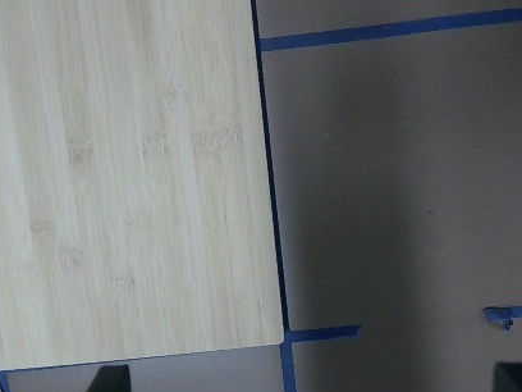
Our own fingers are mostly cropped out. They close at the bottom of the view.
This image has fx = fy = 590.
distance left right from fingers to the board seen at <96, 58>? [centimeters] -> 13.8 centimeters left
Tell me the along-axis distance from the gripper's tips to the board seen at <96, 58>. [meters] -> 0.299 meters
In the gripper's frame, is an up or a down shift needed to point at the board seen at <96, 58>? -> up
